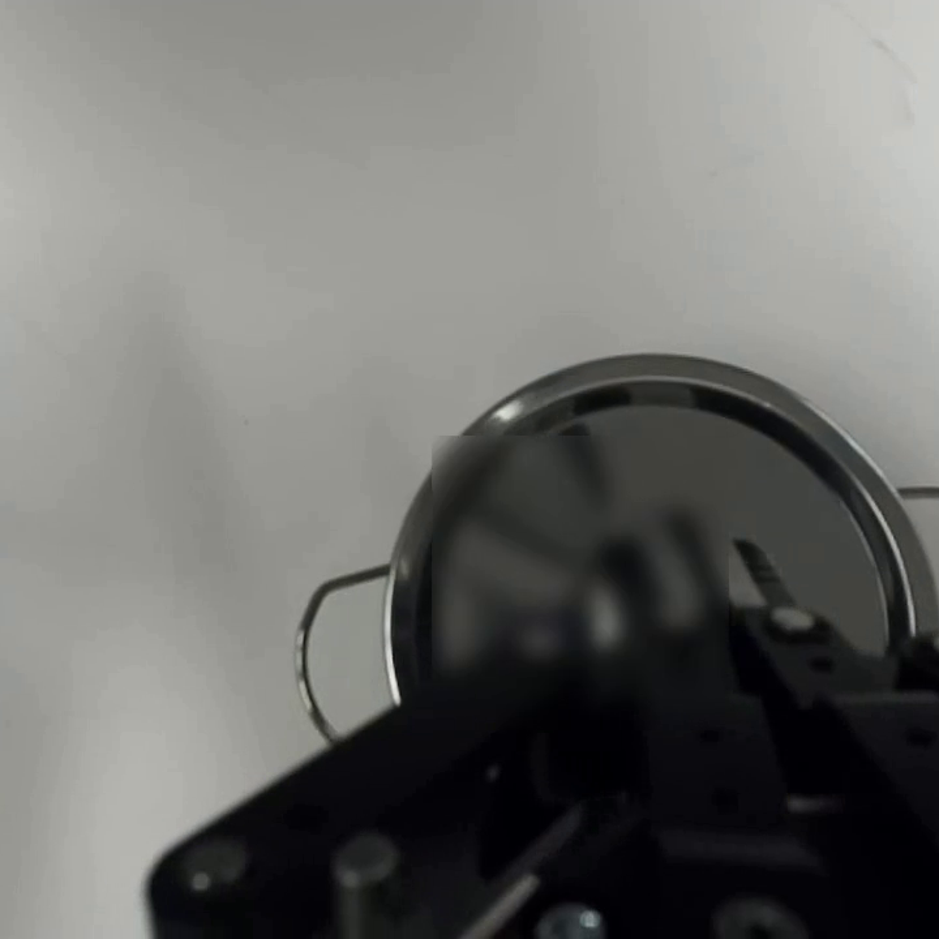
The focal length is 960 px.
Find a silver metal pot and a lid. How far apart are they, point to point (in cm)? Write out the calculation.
Silver metal pot: pixel (684, 382), depth ≈ 19.2 cm
Lid: pixel (643, 441), depth ≈ 19.4 cm
Offset in the image plane ≈ 1.4 cm
Depth offset = 19.4 - 19.2 = 0.2 cm
Straight-line distance = sqrt(offset in the image plane^2 + depth offset^2) = sqrt(1.4^2 + 0.2^2) = 1.4 cm
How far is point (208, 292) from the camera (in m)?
0.252
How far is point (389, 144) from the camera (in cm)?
25.8
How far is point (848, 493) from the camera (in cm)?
18.8
